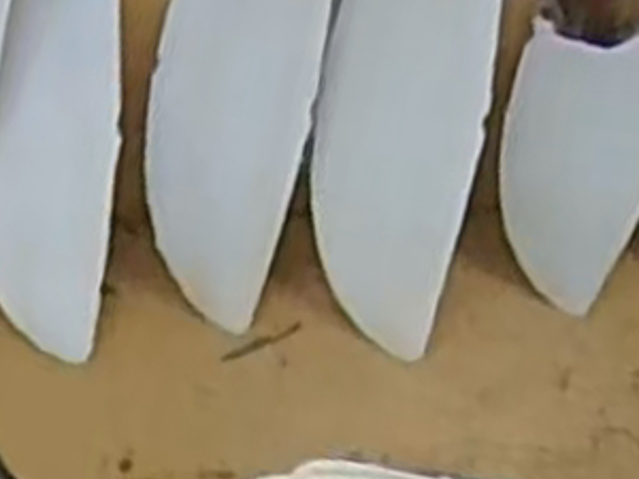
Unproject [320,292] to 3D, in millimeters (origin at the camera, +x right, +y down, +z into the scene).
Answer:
(0, 23, 673)

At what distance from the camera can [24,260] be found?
0.65 m

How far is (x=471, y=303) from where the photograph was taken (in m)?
0.66

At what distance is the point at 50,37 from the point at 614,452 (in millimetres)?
272

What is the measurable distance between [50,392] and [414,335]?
149 mm

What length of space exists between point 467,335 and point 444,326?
10mm

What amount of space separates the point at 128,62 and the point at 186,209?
0.07 m

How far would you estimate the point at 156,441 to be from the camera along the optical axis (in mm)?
619

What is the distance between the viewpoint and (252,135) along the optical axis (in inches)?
25.16

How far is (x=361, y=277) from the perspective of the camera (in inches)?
25.42

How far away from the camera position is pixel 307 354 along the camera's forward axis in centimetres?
64.7

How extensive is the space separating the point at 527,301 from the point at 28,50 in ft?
0.75

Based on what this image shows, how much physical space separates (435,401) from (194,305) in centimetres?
11.1

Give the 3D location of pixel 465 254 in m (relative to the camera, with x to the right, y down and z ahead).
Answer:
(0.061, 0.006, 0.666)

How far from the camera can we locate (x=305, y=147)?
650 millimetres

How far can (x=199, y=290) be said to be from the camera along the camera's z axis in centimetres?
65.9

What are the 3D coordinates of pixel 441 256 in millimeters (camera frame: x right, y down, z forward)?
(48, 7, 633)

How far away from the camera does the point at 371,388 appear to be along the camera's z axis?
631 millimetres
